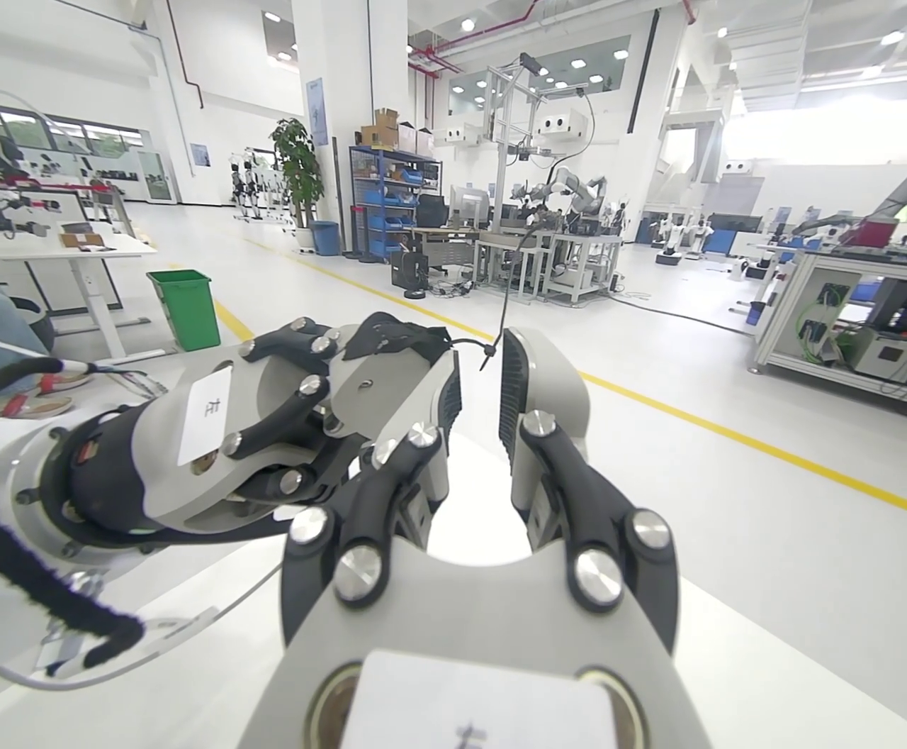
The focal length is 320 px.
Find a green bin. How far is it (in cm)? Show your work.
Location: (183, 305)
Edges: (177, 269), (190, 350)
Span in the image = √((190 - 177)² + (350 - 269)²) = 82 px
Actual span ≈ 51.0 cm
Depth = focal length × actual span / span in the image = 320 × 51.0 / 82 = 199.0 cm
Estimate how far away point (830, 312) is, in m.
2.259
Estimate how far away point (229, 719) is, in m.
0.237
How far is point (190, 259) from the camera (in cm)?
392.0
